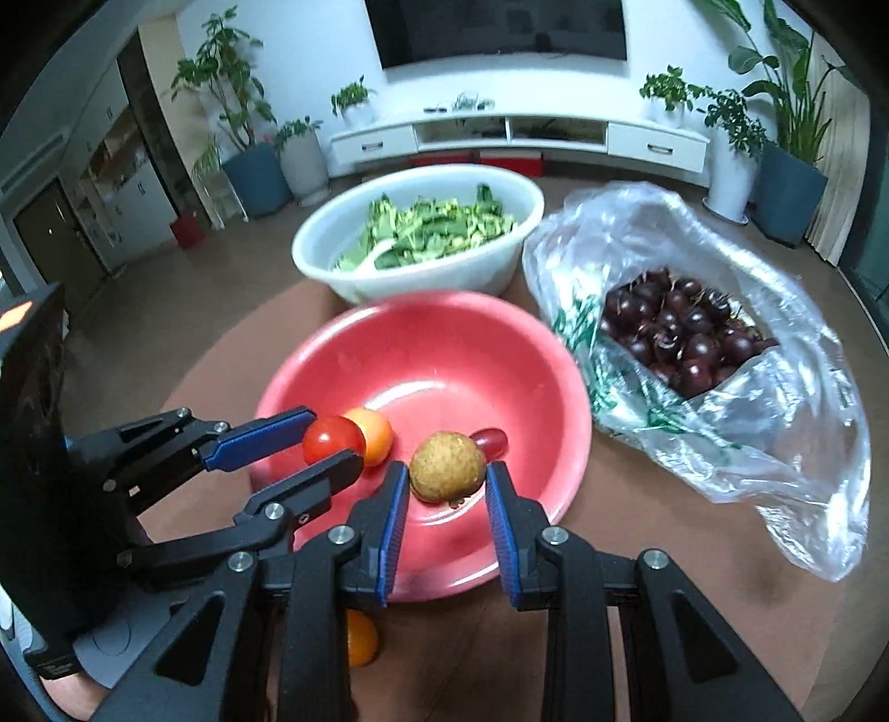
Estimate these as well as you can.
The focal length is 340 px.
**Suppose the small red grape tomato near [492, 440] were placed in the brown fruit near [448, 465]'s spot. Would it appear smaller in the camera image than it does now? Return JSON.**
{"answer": "no"}

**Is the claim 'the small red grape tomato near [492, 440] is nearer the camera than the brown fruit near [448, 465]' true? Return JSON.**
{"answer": "no"}

